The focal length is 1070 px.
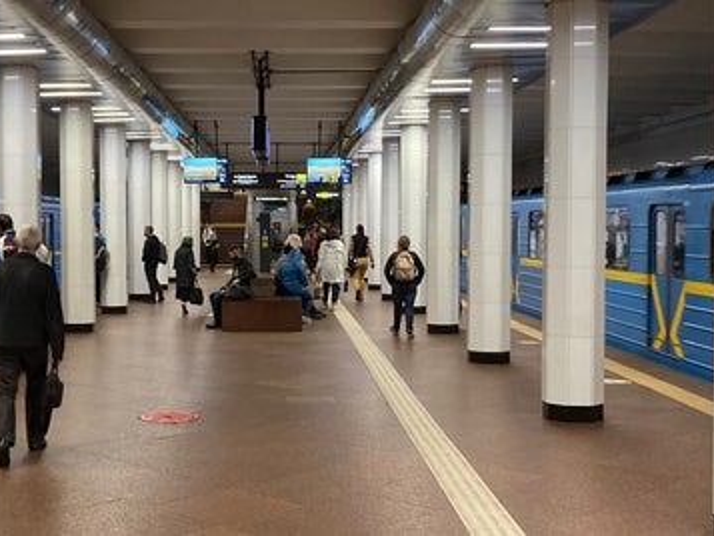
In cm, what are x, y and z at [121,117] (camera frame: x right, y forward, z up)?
(-408, 1822, 261)

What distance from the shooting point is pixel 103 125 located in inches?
763

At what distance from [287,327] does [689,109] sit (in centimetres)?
979

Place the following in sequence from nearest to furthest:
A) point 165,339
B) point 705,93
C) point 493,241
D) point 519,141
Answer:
point 493,241
point 165,339
point 705,93
point 519,141

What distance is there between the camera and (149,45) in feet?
47.1

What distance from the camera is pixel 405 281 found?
15444 mm

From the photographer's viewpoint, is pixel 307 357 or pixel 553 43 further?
pixel 307 357

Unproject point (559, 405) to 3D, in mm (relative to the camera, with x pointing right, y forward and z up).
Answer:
(1640, 8909, -1119)

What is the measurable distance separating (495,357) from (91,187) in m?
7.16

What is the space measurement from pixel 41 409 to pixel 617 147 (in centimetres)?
2269

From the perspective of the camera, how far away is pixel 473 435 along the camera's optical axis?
8.24 meters

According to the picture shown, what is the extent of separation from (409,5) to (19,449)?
759cm

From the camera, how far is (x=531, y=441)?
26.5ft

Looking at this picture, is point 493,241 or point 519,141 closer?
point 493,241

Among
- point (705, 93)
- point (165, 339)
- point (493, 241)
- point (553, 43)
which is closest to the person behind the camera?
point (553, 43)

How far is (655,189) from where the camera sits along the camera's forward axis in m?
12.4

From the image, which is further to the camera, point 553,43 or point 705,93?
point 705,93

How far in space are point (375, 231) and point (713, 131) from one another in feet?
31.1

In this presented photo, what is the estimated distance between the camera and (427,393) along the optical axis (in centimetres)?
1030

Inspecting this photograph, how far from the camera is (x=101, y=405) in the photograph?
30.5 ft

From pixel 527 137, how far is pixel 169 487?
2244cm

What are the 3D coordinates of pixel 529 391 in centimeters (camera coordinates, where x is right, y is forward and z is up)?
(166, 1054, -119)

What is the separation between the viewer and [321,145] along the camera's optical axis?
32.3 m
